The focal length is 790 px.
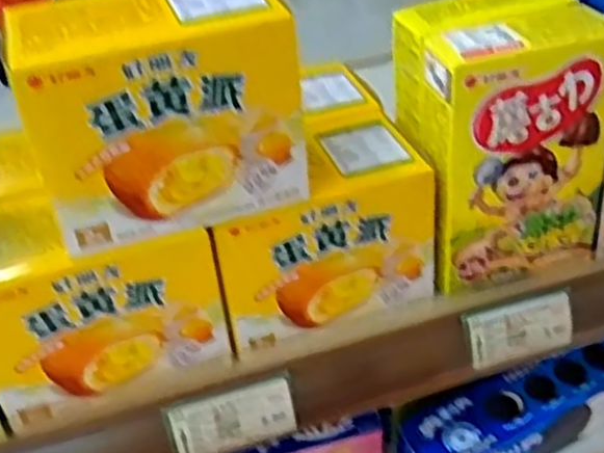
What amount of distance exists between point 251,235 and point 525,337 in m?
0.16

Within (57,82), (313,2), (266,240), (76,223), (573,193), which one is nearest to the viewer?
(57,82)

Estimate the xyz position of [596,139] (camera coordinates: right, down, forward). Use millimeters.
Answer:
(144, -42, 380)

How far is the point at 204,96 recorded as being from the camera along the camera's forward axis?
12.14 inches

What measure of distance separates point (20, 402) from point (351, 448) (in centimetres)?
25.0

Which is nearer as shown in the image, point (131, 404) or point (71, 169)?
point (71, 169)

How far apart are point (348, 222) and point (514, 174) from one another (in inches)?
3.34

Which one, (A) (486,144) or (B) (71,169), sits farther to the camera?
(A) (486,144)

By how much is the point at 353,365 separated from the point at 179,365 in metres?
0.09

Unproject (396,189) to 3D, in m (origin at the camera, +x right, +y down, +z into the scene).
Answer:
(0.044, -0.017, 0.368)

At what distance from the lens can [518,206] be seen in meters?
0.39

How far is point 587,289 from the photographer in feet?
1.39

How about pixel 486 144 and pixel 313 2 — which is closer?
pixel 486 144

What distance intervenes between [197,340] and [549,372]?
0.29 meters

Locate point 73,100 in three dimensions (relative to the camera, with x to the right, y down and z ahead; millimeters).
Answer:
(-84, -46, 293)

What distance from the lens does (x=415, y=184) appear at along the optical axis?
0.37 meters

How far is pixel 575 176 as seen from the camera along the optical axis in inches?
15.34

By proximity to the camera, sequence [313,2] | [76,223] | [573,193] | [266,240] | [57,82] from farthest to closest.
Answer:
1. [313,2]
2. [573,193]
3. [266,240]
4. [76,223]
5. [57,82]

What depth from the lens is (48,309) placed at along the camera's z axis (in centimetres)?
33.7

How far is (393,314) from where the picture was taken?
400 mm

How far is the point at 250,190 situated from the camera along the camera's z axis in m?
0.34

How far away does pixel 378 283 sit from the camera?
15.58 inches
